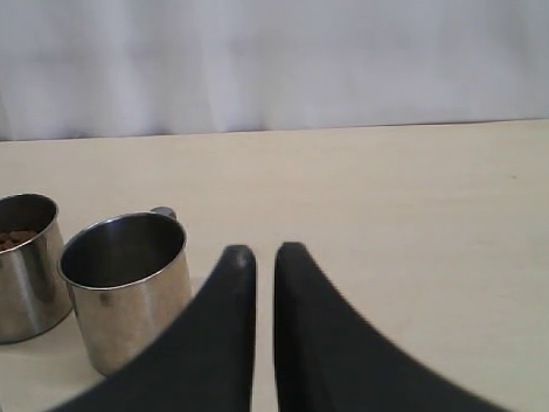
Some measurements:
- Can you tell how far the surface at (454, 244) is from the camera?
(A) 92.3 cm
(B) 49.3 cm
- B
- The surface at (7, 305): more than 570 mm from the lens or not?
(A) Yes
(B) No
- B
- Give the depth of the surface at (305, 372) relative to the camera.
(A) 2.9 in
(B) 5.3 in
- A
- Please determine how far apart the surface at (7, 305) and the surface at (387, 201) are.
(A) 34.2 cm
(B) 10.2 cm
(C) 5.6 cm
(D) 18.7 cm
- A
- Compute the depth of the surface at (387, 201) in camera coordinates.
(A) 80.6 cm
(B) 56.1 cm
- B
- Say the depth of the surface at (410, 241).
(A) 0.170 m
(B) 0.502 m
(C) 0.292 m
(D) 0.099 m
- B
